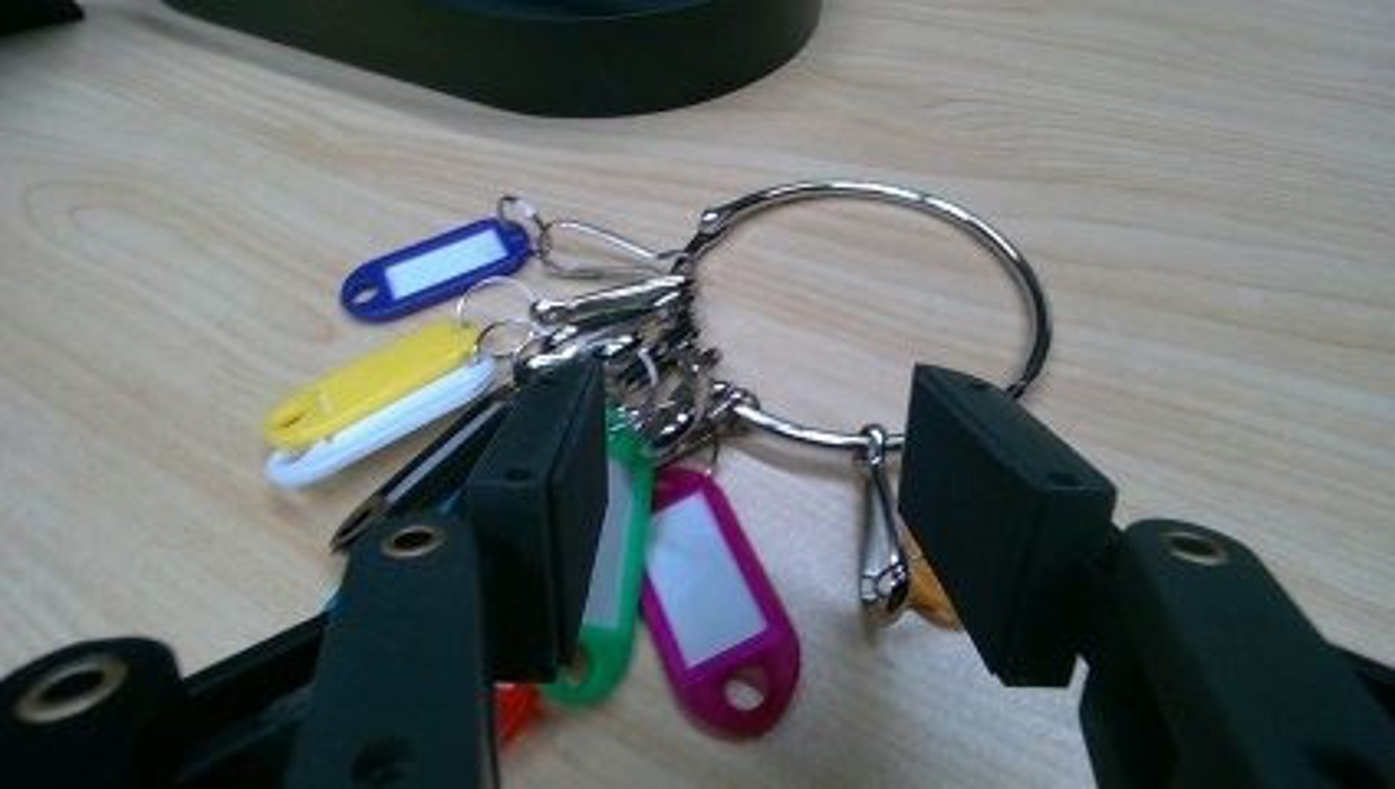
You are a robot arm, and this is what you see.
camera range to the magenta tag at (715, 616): 0.120 metres.
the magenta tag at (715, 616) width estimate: 0.021 metres.
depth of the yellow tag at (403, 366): 0.150 metres.
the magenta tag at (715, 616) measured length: 0.042 metres.
